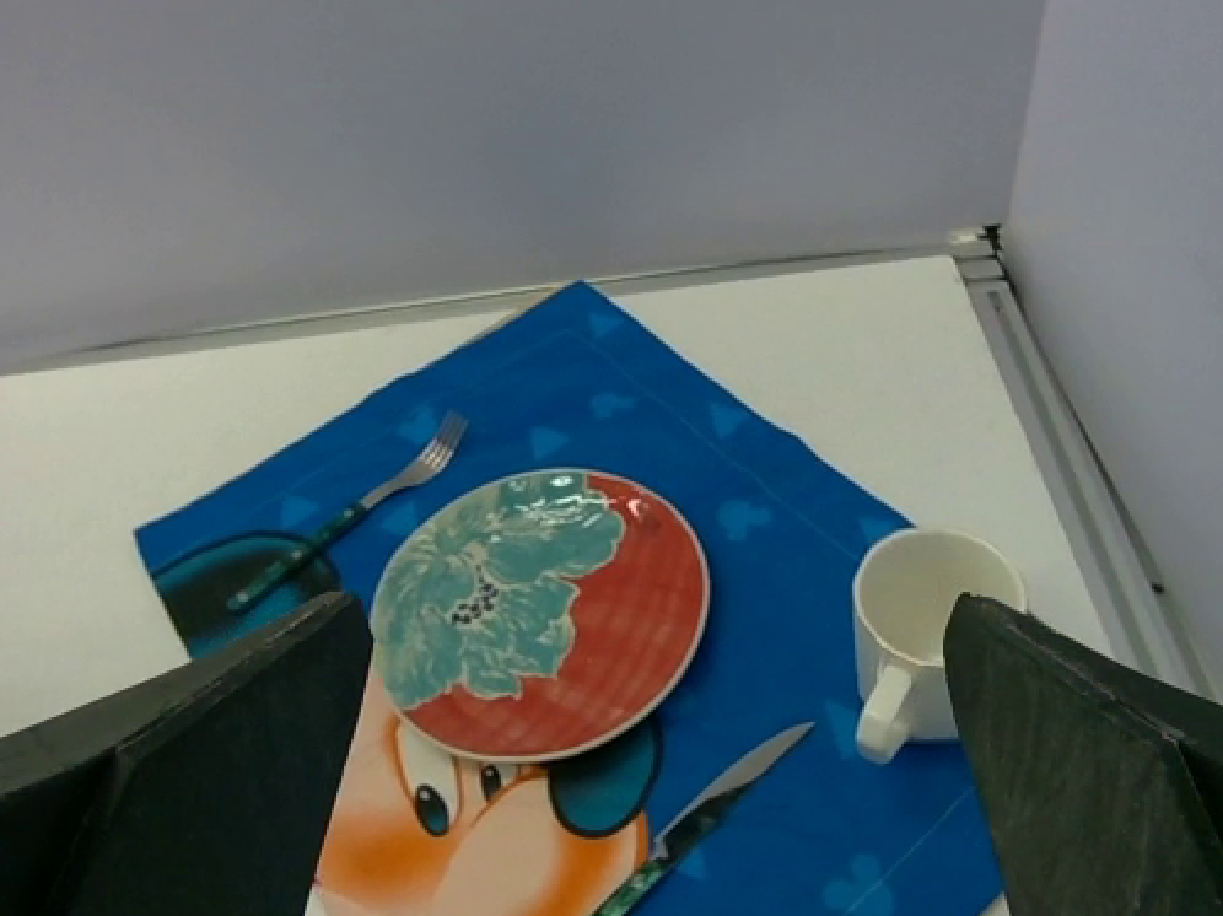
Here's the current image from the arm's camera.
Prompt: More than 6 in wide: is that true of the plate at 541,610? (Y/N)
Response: Y.

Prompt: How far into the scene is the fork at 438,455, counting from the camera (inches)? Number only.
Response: 28.6

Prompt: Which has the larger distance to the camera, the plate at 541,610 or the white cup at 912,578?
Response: plate

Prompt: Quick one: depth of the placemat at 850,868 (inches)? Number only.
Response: 19.7

